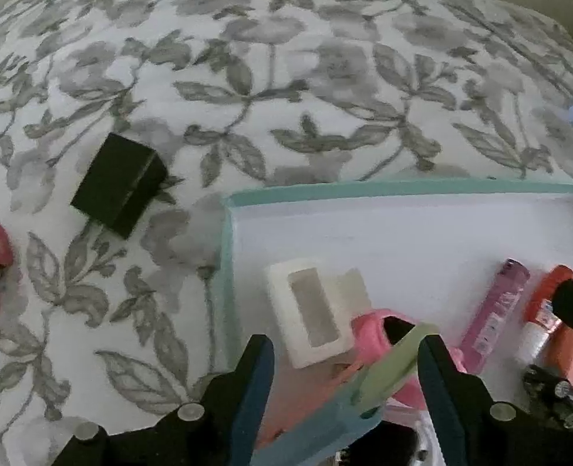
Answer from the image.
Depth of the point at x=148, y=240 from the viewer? 0.201 meters
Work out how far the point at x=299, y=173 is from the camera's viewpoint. 0.220 meters
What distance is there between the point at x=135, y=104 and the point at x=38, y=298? 0.145 meters
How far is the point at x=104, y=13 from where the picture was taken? 0.278 meters
